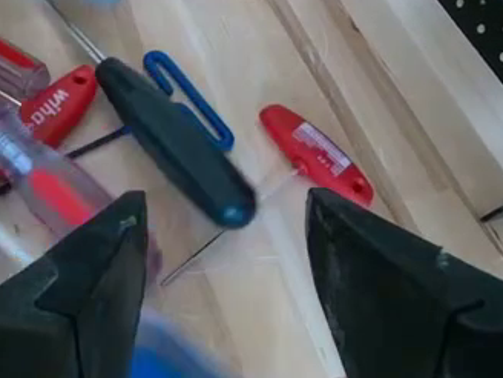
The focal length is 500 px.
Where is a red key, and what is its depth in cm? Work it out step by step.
Position in the image: (319, 160)
Edge pixels: (264, 109), (368, 205)
Apparent size = sqrt((368 - 264)**2 + (205 - 109)**2) = 142 px
Actual size ~ 7.7 cm
Distance from the camera = focal length * actual size / apparent size = 500 * 7.7 / 142 = 27.1 cm
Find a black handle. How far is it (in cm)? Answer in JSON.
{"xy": [197, 165], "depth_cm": 22.9}
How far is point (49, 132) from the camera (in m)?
0.25
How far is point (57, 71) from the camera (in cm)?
29.1
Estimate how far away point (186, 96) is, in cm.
29.6
